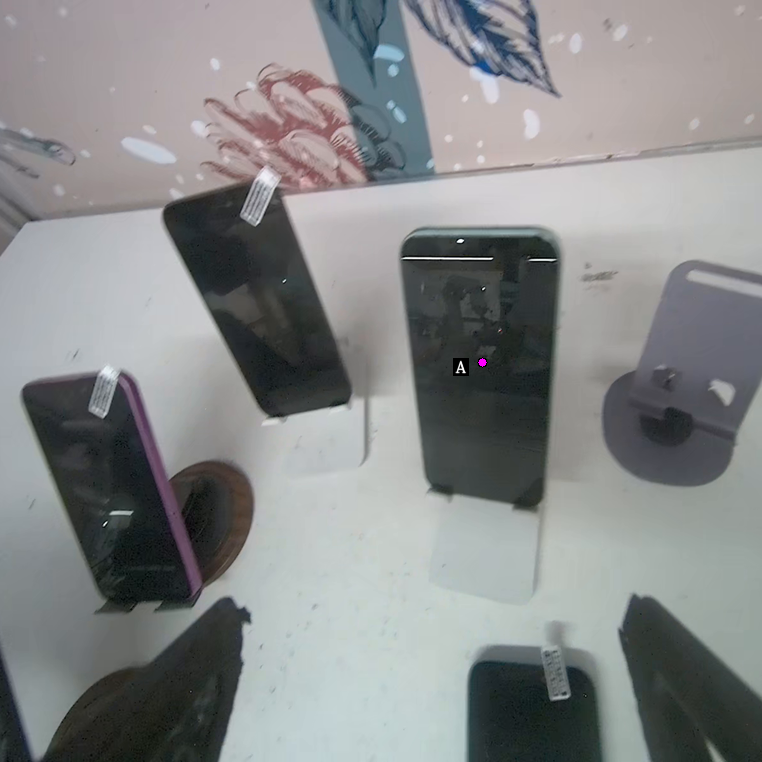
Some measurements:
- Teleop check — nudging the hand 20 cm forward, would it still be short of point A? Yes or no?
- no
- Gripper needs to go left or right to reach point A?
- right
